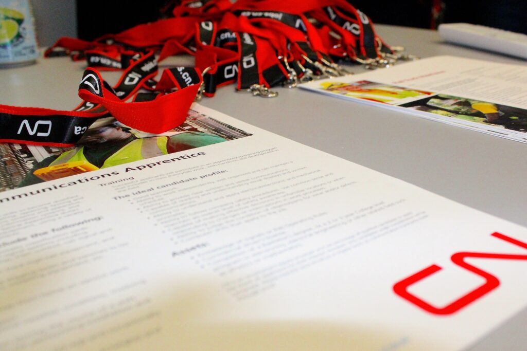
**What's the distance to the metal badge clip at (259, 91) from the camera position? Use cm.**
roughly 59.4 centimetres

